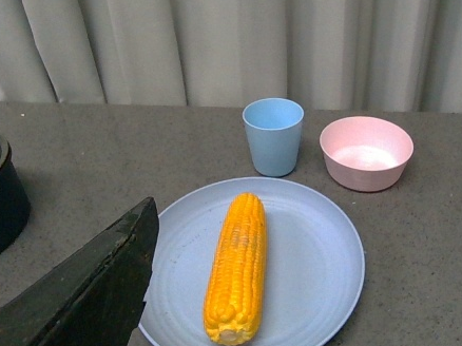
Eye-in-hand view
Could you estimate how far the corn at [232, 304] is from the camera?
~337mm
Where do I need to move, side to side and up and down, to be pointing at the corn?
left 53mm, then down 232mm
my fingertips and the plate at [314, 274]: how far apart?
~344mm
